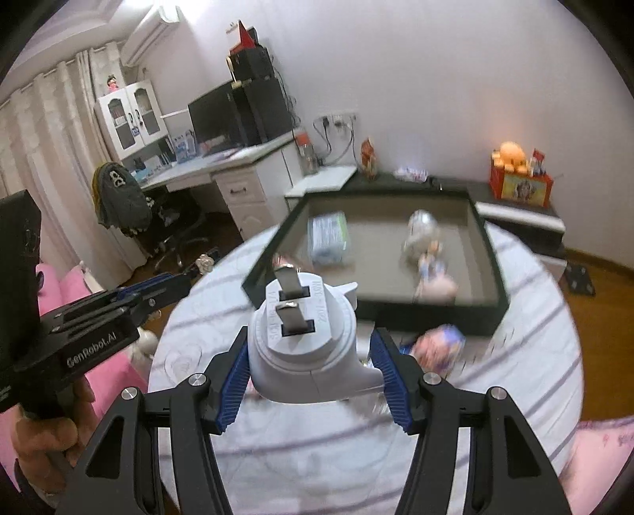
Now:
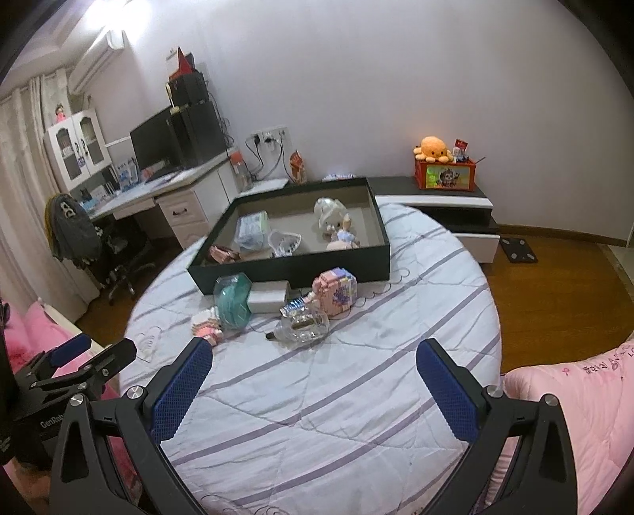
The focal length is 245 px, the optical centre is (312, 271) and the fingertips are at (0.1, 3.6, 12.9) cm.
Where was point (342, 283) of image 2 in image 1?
[452, 349]
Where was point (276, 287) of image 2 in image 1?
[359, 332]
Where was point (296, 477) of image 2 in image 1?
out of view
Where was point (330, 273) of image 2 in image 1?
[440, 336]
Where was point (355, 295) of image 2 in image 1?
[457, 360]
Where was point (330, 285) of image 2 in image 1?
[437, 352]
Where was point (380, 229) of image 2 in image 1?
[492, 276]
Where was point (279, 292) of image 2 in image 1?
[361, 340]
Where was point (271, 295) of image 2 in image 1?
[350, 343]
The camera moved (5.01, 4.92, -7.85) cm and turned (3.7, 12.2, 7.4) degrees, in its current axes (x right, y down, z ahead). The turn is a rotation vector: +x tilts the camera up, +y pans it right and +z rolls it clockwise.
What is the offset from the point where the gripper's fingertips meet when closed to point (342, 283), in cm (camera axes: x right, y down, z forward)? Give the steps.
In image 1: (452, 349)
Lens distortion: too large to triangulate
Estimated depth ≈ 26.1 cm
Right of the camera = (x - centre x) × depth / focal length = (342 - 312) × 26.1 / 245 = 3.2 cm
Down from the camera = (y - centre y) × depth / focal length = (283 - 271) × 26.1 / 245 = 1.3 cm
From the fingertips = (right, down, depth) - fingertips = (3.2, 1.3, 26.1) - (0.1, 3.6, 12.9) = (3.1, -2.3, 13.2) cm
Between the fingers? no
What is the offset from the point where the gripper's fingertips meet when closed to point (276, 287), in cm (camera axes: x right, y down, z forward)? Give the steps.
In image 1: (359, 332)
Lens distortion: small
Without the rotation = (359, 332) rotated by (-3.7, -12.2, -7.4) degrees = (315, 344)
Parallax in y = 344 - 287 = 57 px
Pixels from centre = 344 - 271 = 73 px
Depth = (focal length × move down - pixels from centre × move ahead) / parallax = (245 × 4.92 - 73 × (-7.85)) / 57 = (1205.4 - (-573.05)) / 57 = 1778.45 / 57 = 31.2 cm
Right of the camera = (x - centre x) × depth / focal length = (276 - 312) × 31.2 / 245 = -4.6 cm
Down from the camera = (y - centre y) × depth / focal length = (287 - 271) × 31.2 / 245 = 2.0 cm
From the fingertips = (right, down, depth) - fingertips = (-4.6, 2.0, 31.2) - (0.1, 3.6, 12.9) = (-4.7, -1.6, 18.3) cm
Between the fingers? no
